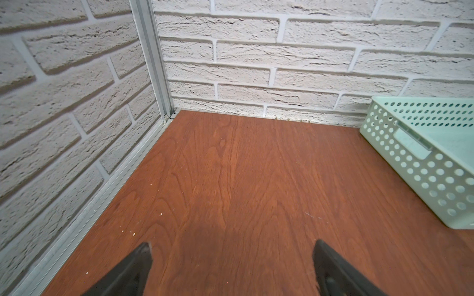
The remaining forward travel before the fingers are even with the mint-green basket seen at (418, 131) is 7.7 in.
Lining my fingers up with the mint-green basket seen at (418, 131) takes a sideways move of 12.0 in right.
